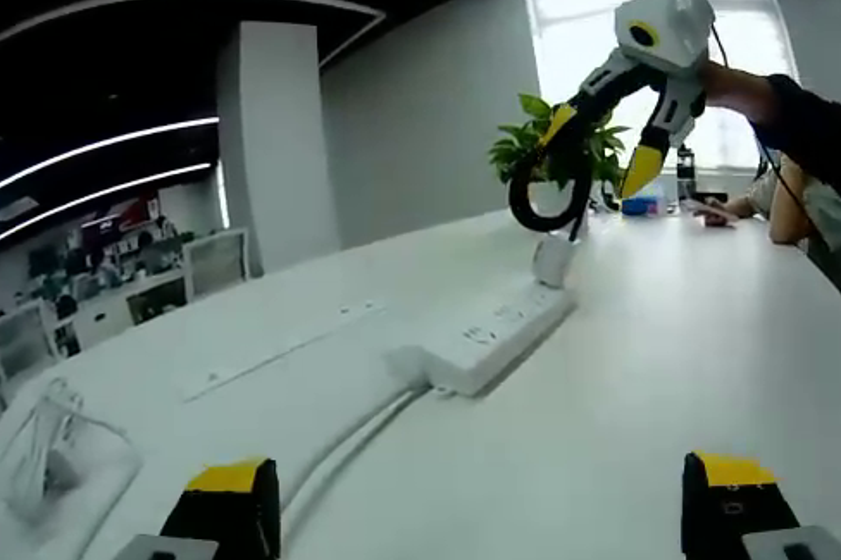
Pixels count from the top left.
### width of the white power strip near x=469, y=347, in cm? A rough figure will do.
6 centimetres.

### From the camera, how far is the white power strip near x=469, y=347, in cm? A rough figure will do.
26 centimetres.

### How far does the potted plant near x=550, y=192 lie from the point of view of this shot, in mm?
871 millimetres.

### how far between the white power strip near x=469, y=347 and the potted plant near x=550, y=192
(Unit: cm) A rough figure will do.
71 centimetres.

